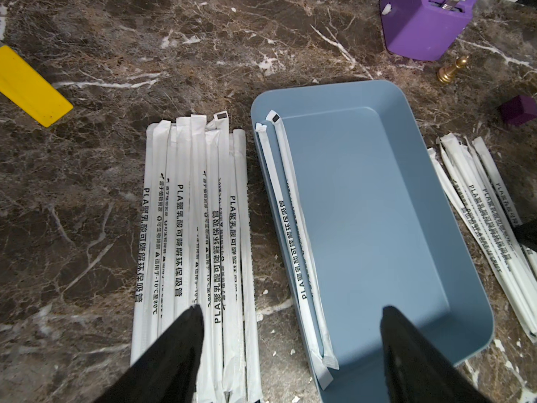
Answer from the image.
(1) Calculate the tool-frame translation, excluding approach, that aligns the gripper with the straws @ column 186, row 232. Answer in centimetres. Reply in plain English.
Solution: Go 9.1 cm to the left and 5.2 cm down.
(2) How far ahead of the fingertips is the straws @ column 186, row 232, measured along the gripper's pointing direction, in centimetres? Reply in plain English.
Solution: 11.5 cm more.
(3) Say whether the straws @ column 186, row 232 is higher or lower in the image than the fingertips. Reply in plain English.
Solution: The straws @ column 186, row 232 is higher in the image.
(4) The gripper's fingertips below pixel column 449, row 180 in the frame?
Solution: Yes.
